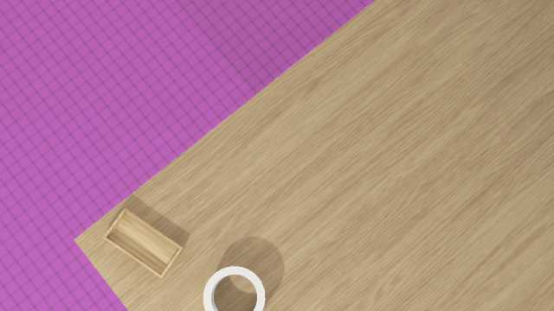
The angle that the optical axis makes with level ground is 79 deg.
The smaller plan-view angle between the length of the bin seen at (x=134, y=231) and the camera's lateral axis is 34 deg.
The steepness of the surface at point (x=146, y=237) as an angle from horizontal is 0 deg.
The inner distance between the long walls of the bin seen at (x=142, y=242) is 55 millimetres.
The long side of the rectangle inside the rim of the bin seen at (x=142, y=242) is 116 millimetres.
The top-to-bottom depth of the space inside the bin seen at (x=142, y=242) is 20 millimetres.
